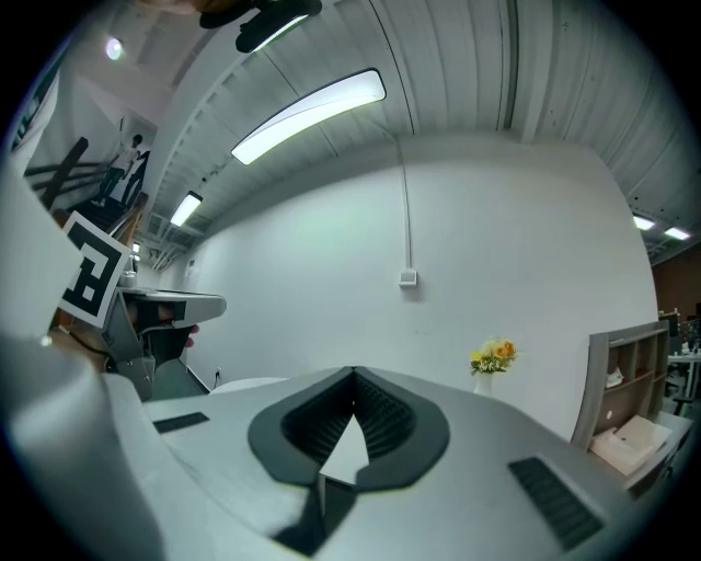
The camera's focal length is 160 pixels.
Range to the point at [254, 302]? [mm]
1249 millimetres.
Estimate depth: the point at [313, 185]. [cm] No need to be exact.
135 centimetres.
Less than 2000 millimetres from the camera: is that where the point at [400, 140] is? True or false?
True.
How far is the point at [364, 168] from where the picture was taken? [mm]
1163 millimetres.
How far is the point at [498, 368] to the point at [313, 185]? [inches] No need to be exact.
66 inches.
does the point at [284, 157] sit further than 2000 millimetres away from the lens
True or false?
False.
